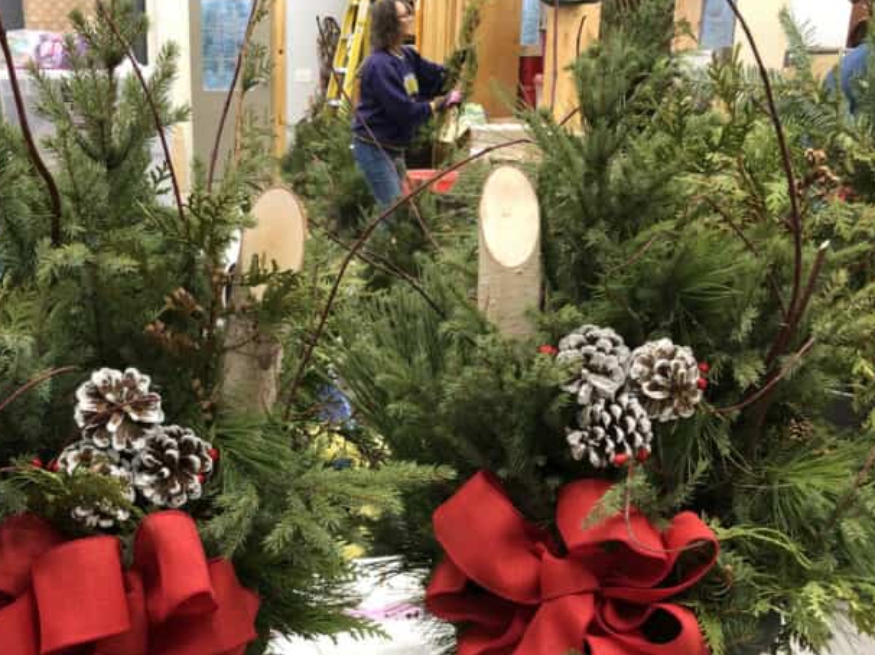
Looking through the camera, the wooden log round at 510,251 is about 1.55 meters away.
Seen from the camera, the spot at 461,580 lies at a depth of 1.57 meters.
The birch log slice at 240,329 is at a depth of 1.56 meters.
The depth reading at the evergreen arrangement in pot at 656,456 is 1.56 meters.
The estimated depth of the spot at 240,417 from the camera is 1.56 meters.
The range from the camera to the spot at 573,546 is 1.51 meters.
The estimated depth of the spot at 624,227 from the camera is 1.57 meters.
